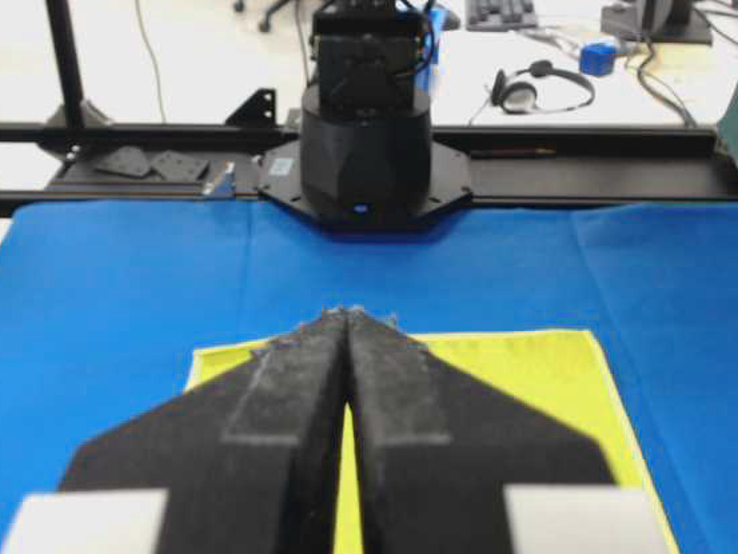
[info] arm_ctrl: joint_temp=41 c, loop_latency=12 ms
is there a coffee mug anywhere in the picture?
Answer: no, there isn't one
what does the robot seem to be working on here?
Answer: probably handling or folding a cloth
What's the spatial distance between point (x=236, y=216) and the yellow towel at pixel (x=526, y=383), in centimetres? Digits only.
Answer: 29.8
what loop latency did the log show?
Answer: the log showed a loop latency of 12 ms.
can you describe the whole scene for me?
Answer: a dark two-fingered gripper points down over a yellow cloth that lies on a larger blue cloth. behind it there's a black metal frame with a round black robot base mounted on it. further back is a white desk with a headset, part of a keyboard, a small blue object and some cables.
